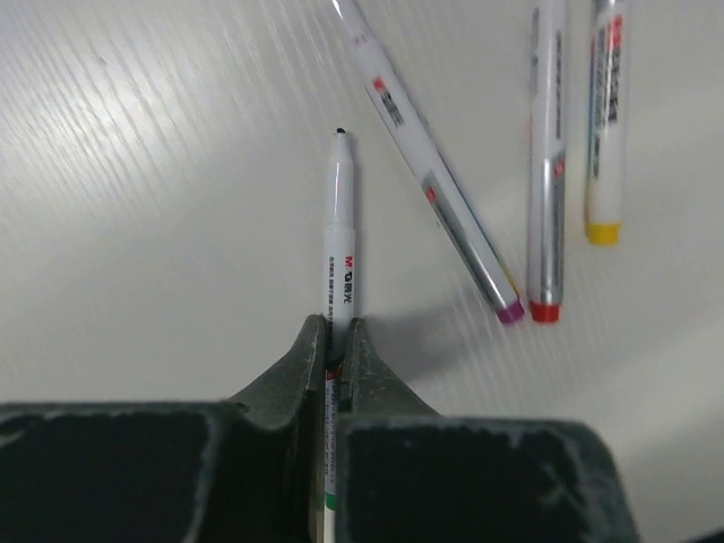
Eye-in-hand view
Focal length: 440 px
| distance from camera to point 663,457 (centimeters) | 17.0 |
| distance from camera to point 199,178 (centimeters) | 13.9 |
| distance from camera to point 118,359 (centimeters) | 15.0 |
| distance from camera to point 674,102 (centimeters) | 14.2 |
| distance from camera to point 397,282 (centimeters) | 14.9 |
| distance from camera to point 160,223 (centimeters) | 14.1 |
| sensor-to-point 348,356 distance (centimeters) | 11.1 |
